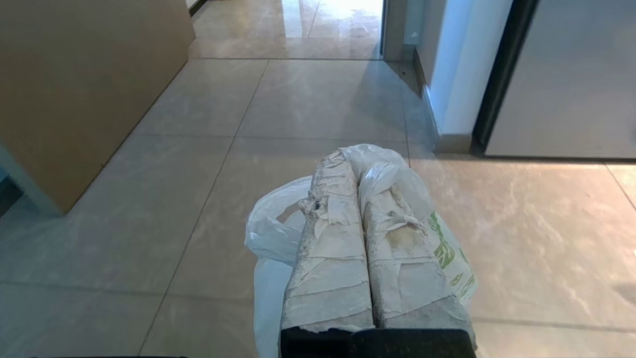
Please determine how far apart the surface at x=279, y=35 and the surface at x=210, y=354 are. approx. 1637 millimeters
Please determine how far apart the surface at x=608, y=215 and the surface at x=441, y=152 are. approx. 486 millimeters
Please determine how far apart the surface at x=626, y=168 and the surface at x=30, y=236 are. approx. 1782 millimeters
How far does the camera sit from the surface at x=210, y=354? approx. 748 millimeters
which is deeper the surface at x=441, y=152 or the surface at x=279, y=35 the surface at x=279, y=35
